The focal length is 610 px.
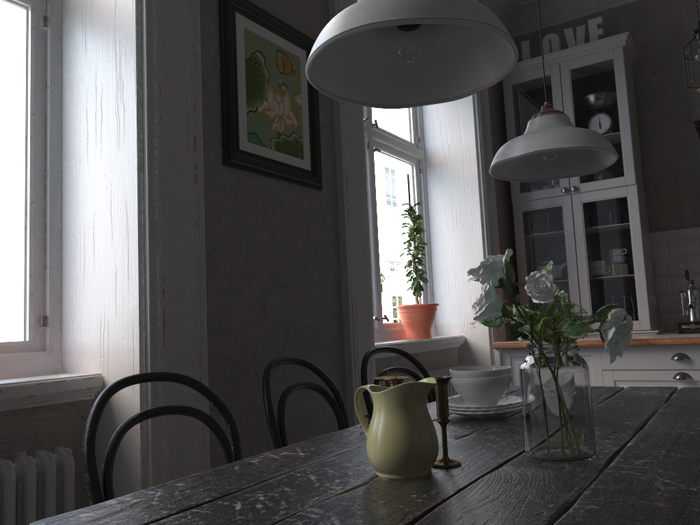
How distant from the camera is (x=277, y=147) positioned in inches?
86.2

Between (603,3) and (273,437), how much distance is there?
401cm

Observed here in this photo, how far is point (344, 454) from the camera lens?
4.30 ft

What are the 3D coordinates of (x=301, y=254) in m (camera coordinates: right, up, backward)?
(-0.28, 0.03, -2.26)

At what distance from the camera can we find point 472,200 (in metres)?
3.86

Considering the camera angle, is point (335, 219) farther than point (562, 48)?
No

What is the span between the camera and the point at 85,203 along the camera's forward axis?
5.90 ft

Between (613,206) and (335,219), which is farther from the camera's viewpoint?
(613,206)

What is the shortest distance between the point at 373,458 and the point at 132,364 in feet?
2.82

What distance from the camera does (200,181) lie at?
71.9 inches

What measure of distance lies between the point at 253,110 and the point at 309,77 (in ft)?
3.50

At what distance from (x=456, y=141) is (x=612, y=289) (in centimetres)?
136

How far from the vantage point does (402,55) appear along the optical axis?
1.09 m

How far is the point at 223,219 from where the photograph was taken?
194cm

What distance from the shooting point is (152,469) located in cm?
160

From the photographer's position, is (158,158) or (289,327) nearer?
(158,158)

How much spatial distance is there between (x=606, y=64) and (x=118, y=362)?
3.50m

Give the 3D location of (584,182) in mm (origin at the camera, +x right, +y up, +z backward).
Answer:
(1354, 517, -3929)

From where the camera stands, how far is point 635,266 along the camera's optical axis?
12.2 ft

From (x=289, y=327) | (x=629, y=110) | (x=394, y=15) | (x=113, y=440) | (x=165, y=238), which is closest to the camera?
(x=394, y=15)

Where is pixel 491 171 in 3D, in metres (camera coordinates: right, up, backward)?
(0.35, 0.28, -1.86)

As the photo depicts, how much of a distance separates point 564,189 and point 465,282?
35.7 inches

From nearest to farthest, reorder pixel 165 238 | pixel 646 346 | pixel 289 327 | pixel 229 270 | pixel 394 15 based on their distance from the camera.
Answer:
pixel 394 15, pixel 165 238, pixel 229 270, pixel 289 327, pixel 646 346
